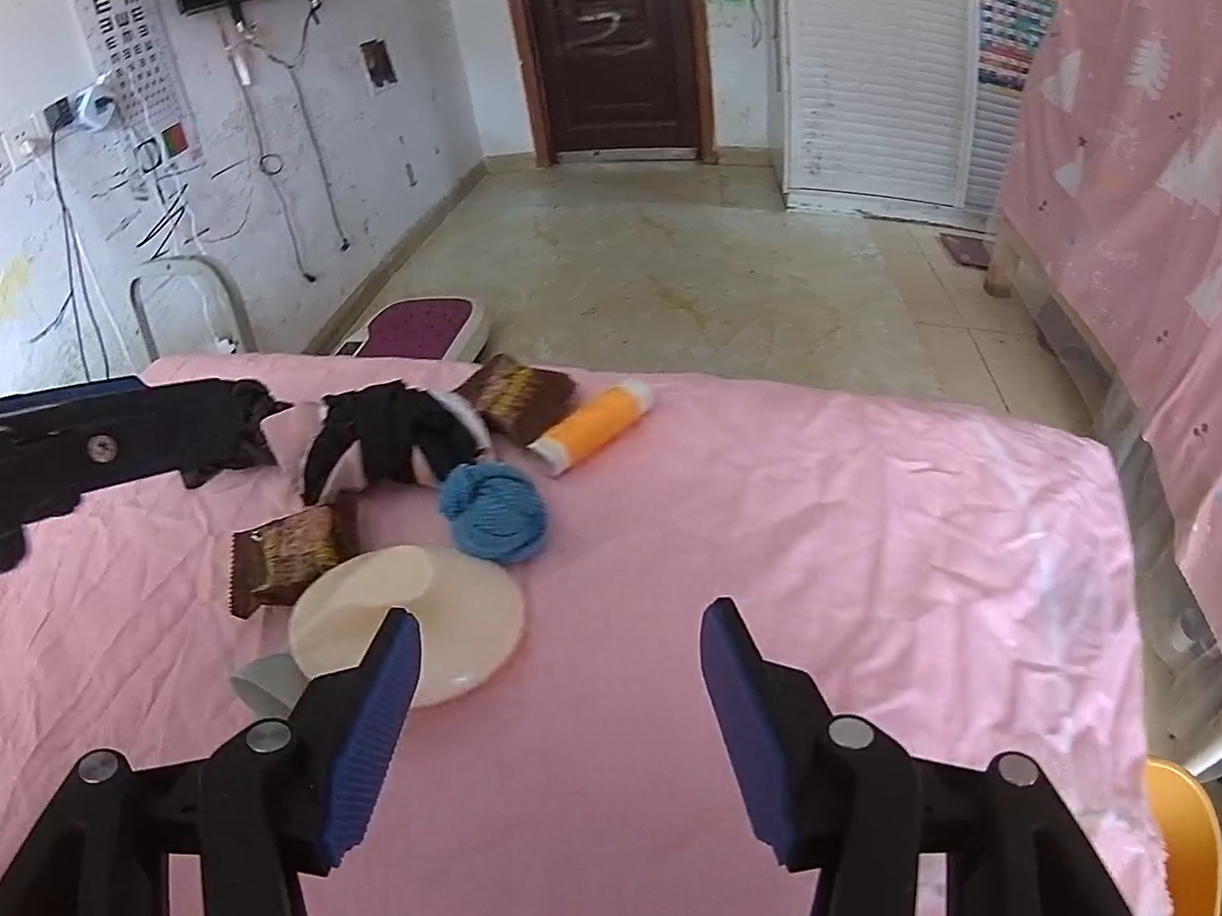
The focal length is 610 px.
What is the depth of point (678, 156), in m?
2.621
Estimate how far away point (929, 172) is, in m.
1.827
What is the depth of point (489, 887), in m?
0.132
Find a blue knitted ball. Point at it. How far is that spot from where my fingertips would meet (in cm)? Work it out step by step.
Where the fingertips would meet: at (559, 635), depth ≈ 12.9 cm
Blue knitted ball: at (494, 511), depth ≈ 20.1 cm
Forward = object depth - fingertip depth = 20.1 - 12.9 = 7.2 cm
Right of the fingertips ≈ -2.1 cm
Down from the fingertips ≈ -2.3 cm
Total distance = √(forward² + right² + down²) = √(7.2² + (-2.1)² + (-2.3)²) = 7.8 cm
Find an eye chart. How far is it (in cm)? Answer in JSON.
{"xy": [145, 35], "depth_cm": 84.2}
